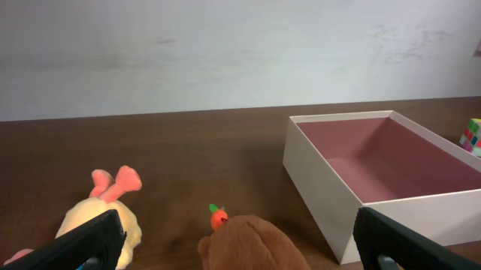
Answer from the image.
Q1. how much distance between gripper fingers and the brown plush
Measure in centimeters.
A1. 10.6 centimetres

